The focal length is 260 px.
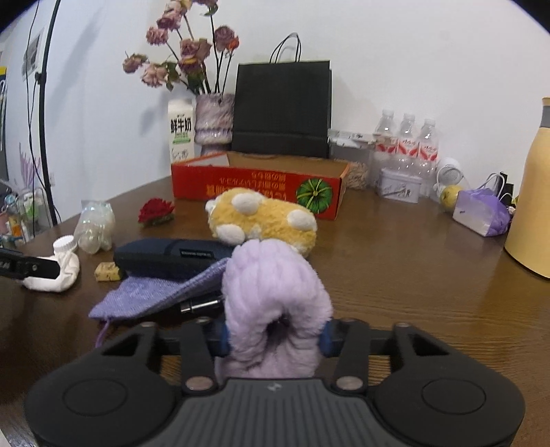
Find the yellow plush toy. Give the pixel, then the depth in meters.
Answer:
(263, 220), 0.210 meters

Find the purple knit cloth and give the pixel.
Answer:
(162, 292)

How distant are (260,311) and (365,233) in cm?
30.7

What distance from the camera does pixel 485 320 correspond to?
190 mm

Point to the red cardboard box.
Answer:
(258,187)

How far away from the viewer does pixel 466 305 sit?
21.4 centimetres

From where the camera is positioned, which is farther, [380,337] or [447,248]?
[447,248]

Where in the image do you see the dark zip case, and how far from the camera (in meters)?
[172, 258], 0.207 meters

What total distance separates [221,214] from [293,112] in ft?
1.585

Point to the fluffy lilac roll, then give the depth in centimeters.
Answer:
(275, 292), 9.5 centimeters

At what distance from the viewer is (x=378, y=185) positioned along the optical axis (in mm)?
581

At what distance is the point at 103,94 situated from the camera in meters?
0.787

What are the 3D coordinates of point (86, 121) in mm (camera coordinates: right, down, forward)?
(-922, -615, 869)

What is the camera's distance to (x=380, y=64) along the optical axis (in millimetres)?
535

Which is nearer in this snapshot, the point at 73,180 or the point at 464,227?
the point at 464,227

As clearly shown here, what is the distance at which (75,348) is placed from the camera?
146 mm

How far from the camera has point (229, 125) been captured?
639 mm

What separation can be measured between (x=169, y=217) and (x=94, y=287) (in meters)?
0.194

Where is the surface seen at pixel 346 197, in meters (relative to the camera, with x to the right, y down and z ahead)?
(0.154, -0.109, 0.537)

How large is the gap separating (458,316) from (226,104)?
2.261 ft

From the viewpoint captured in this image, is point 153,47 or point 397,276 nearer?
point 397,276

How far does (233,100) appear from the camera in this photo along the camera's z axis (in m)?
0.612
